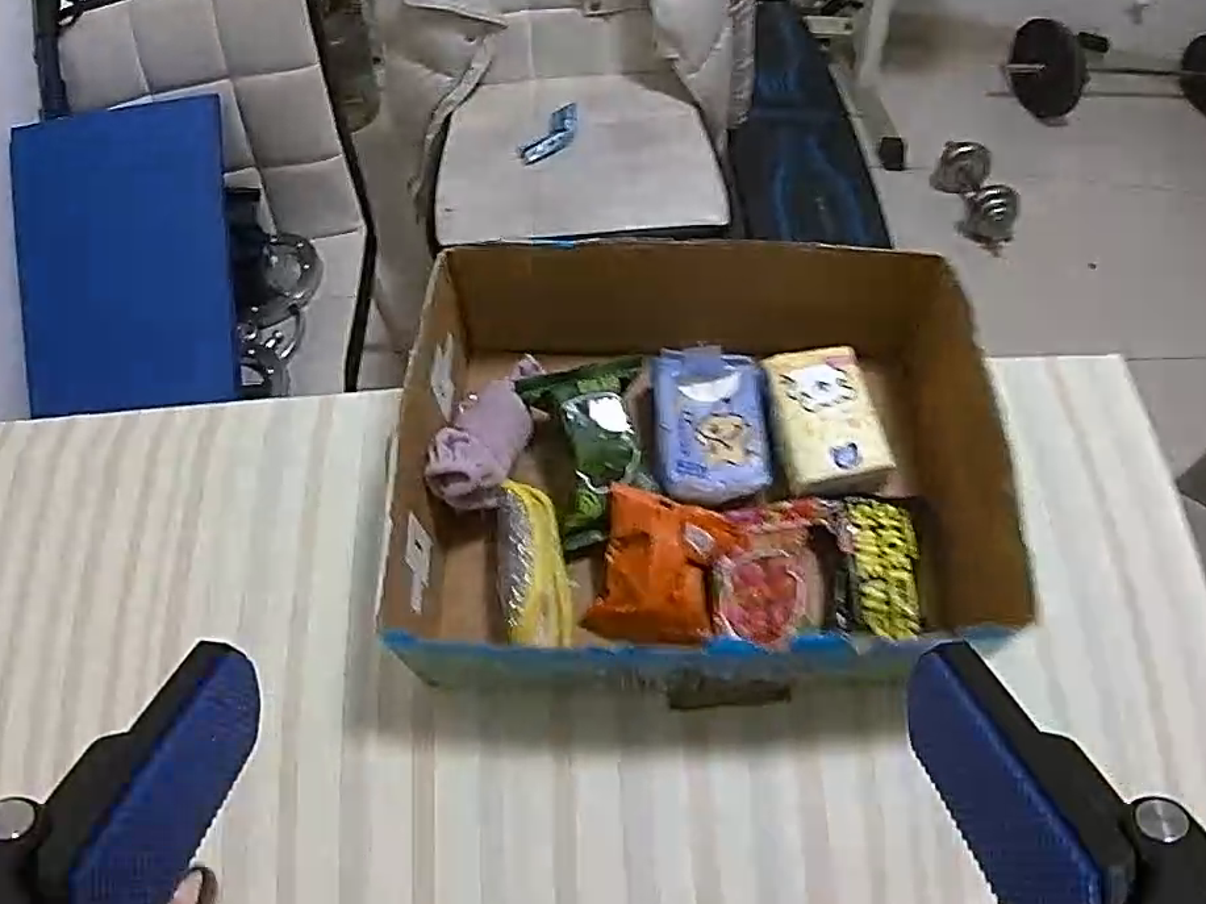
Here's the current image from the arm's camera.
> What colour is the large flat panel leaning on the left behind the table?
Blue
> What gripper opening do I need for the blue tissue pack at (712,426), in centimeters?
6.9 cm.
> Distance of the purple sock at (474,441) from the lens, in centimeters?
44.9 cm.
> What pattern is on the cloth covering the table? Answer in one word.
Stripes
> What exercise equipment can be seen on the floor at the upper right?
A barbell and a dumbbell
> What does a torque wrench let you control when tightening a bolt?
How tightly it is turned
